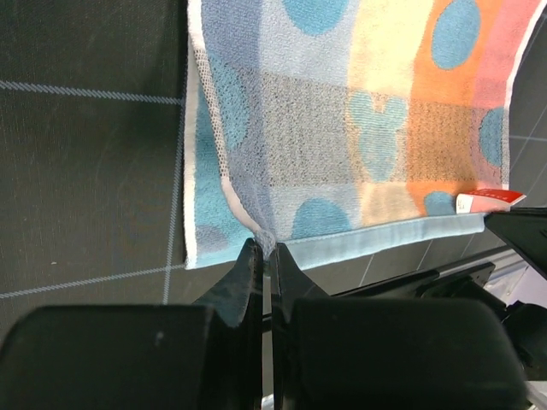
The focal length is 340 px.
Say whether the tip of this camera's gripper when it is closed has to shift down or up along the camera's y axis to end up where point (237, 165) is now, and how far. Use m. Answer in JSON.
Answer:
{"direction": "up", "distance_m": 0.038}

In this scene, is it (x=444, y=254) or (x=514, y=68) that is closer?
(x=514, y=68)

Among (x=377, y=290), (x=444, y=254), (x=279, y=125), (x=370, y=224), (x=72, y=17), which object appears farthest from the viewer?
(x=444, y=254)

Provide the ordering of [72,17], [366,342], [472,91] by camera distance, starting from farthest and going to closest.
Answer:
[472,91], [72,17], [366,342]

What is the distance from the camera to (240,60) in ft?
0.537

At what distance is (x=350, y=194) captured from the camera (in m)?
0.207

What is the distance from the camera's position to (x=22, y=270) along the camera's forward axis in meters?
0.171

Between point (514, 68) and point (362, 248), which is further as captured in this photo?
point (514, 68)

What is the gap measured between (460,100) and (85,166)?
258 mm

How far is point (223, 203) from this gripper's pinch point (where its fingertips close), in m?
0.072

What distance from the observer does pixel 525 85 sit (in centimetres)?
33.7

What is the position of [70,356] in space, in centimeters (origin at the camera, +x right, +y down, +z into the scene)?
(-1.9, 1.4, 3.1)

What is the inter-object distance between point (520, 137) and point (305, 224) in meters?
0.352

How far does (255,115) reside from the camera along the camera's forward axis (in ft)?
0.565

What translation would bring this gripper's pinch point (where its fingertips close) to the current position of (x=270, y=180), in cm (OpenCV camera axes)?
(0.1, -3.2, 2.5)

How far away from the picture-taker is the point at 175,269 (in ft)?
0.732

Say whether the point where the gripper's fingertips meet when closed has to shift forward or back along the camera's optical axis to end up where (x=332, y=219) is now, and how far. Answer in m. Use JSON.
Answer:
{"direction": "forward", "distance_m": 0.043}

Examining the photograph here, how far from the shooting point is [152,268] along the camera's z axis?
21.3 centimetres

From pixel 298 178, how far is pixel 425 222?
107mm

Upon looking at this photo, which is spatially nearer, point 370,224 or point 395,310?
point 395,310

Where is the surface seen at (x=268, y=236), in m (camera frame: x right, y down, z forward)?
(-0.002, 0.012, 0.142)

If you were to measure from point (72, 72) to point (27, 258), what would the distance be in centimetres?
9.7

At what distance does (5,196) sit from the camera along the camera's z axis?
0.151 meters

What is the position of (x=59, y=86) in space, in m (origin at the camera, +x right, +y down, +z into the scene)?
(-0.092, -0.051, 0.142)

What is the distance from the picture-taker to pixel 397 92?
0.227 m

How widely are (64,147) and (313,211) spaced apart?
0.416 feet

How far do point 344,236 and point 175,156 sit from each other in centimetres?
10.5
